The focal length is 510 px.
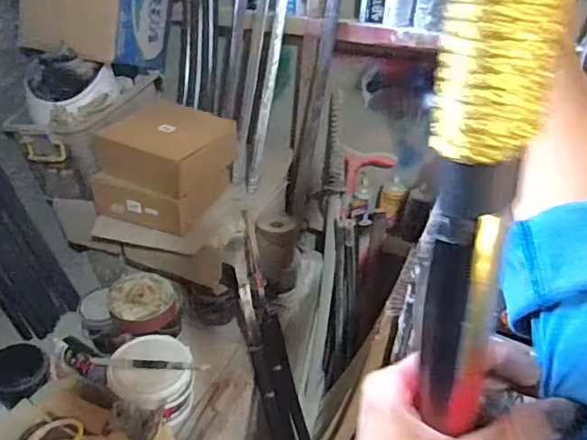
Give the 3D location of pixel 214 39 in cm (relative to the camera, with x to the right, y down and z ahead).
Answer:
(-24.5, -52.7, 156.5)

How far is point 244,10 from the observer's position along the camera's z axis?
4.835ft

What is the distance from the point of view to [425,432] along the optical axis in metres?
0.227

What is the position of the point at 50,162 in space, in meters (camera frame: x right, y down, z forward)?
(-0.671, -0.152, 1.372)

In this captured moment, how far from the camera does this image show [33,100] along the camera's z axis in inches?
51.27

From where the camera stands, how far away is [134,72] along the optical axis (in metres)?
1.473

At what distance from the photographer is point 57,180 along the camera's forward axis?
1411mm

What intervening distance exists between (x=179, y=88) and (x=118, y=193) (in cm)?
50.7

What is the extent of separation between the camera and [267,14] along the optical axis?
1.422 metres

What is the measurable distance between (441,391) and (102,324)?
1.204 m

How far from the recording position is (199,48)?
1575 mm

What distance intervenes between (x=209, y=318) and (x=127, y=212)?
380 millimetres

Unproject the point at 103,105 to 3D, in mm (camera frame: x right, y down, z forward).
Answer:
(-506, -293, 1344)

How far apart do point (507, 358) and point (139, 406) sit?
93.5cm

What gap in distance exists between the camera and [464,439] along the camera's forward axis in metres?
0.227

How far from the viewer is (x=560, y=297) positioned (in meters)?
0.242

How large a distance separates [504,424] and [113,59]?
4.477ft
